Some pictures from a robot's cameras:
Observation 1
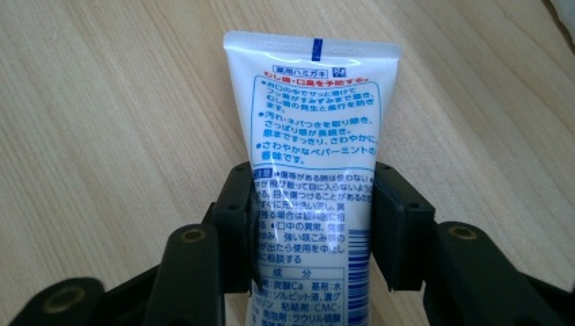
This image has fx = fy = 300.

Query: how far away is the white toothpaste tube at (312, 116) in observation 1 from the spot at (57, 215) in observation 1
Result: about 105 millimetres
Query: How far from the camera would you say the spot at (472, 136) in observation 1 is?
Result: about 114 millimetres
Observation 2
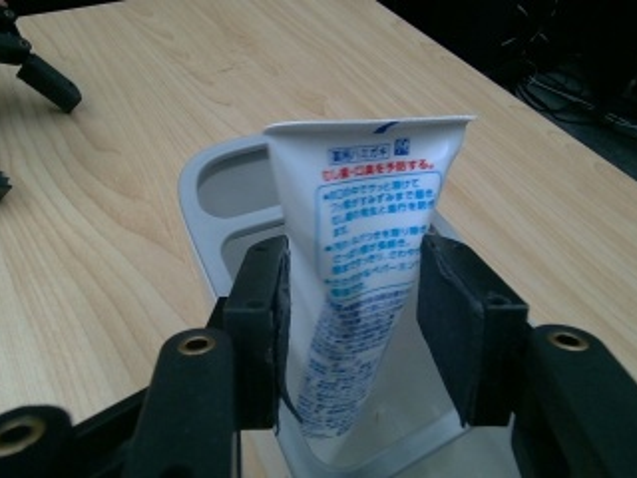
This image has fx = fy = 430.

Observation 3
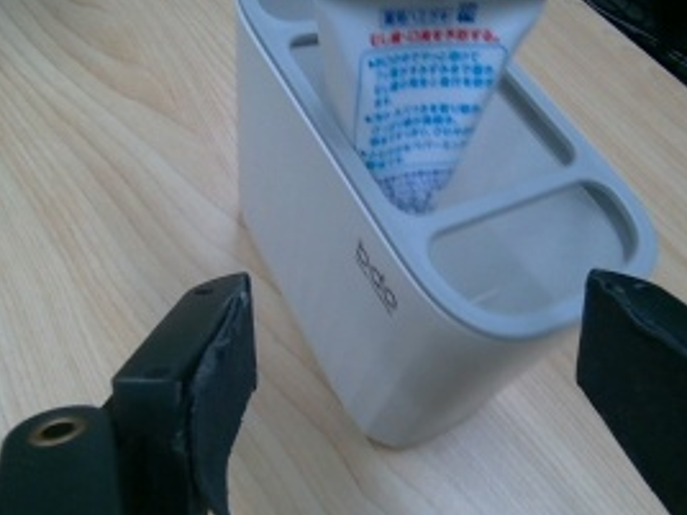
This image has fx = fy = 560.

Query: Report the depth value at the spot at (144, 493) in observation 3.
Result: about 68 millimetres
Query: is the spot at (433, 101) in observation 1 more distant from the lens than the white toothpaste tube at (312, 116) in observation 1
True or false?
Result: true
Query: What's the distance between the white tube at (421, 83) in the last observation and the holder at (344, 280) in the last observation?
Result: about 62 millimetres
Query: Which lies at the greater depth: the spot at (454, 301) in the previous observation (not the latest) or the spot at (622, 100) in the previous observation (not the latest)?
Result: the spot at (622, 100) in the previous observation (not the latest)
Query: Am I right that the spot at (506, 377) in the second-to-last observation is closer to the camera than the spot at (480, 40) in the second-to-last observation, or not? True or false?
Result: true
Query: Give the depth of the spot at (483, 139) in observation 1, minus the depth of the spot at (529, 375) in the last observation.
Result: -133 millimetres
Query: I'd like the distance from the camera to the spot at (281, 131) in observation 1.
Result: about 81 millimetres
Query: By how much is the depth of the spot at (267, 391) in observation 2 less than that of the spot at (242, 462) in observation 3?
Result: 134 millimetres
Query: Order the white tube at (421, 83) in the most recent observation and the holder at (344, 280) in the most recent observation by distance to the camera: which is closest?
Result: the white tube
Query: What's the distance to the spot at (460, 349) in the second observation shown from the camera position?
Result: about 78 millimetres
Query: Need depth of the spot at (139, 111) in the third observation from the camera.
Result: about 293 millimetres
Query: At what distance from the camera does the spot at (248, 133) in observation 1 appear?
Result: about 83 millimetres
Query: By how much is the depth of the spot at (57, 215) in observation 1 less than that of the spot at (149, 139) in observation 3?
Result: 173 millimetres
